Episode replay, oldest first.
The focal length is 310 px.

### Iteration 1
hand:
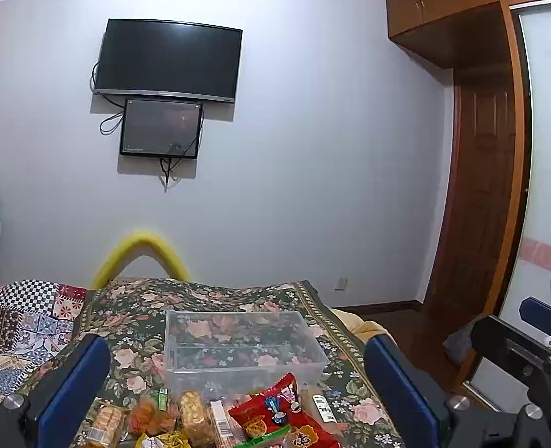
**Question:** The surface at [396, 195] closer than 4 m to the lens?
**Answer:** Yes.

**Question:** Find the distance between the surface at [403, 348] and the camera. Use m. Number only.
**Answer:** 1.71


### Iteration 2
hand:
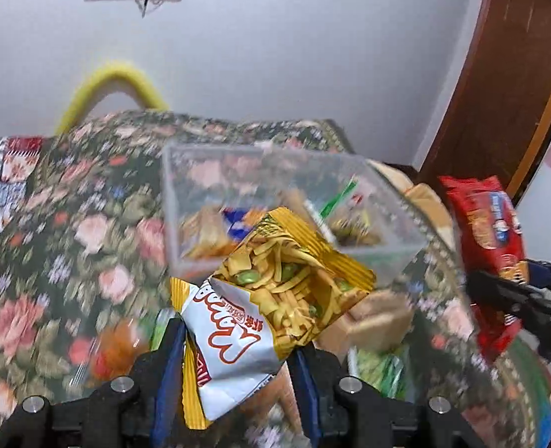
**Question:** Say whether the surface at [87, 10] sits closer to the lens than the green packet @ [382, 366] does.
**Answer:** No.

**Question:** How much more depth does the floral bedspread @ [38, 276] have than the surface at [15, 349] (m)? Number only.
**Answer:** 0.05

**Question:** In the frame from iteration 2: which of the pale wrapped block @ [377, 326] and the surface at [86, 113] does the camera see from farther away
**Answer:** surface at [86, 113]

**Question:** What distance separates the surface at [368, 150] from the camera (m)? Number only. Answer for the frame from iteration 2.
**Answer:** 2.05

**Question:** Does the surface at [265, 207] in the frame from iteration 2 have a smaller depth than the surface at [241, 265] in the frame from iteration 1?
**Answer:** Yes.

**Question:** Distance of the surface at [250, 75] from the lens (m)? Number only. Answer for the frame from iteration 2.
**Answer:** 1.38

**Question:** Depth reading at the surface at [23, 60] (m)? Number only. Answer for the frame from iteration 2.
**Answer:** 0.82

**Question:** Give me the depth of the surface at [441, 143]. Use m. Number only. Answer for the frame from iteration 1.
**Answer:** 2.18

